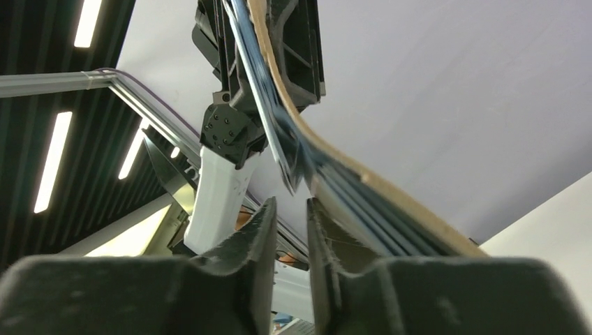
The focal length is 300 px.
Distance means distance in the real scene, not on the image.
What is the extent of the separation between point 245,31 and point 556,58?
0.563m

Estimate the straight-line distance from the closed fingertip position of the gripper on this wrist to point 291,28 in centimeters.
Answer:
12.3

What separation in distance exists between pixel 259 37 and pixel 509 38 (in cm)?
53.0

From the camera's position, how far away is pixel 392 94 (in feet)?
1.907

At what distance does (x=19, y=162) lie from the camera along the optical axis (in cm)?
235.7

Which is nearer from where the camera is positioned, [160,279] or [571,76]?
[160,279]

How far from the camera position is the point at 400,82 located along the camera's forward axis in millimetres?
569

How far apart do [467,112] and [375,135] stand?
16.9 cm

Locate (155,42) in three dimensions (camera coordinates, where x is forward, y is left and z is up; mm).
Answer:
(732, 340, 309)

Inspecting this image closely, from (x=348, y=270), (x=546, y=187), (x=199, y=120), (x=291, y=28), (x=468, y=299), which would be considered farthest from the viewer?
(x=199, y=120)

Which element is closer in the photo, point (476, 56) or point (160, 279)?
point (160, 279)

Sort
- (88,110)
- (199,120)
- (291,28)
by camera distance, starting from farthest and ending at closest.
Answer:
(88,110)
(199,120)
(291,28)

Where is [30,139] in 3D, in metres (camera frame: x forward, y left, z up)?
(2.298, 2.029, 0.226)

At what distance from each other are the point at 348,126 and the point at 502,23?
1.011 feet

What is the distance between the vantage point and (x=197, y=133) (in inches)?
31.25

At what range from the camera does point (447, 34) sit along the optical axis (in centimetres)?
51.5

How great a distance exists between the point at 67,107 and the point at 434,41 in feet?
9.081

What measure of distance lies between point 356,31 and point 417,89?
15.9 centimetres

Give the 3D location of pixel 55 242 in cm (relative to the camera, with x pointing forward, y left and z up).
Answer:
(342.4, 273.7, -84.6)

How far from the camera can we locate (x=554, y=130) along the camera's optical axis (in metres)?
0.507

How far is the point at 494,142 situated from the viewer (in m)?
0.547

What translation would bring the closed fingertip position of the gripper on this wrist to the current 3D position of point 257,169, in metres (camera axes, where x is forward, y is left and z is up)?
(0.603, 0.089, 0.015)

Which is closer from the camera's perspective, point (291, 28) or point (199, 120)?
point (291, 28)

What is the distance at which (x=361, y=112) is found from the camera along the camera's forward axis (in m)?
0.615

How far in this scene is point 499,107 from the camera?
0.525m

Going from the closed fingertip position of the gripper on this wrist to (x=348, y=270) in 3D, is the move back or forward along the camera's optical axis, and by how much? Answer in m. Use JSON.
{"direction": "back", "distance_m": 0.086}

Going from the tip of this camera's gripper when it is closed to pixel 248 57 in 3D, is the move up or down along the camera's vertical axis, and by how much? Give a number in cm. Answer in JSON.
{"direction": "up", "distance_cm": 6.7}
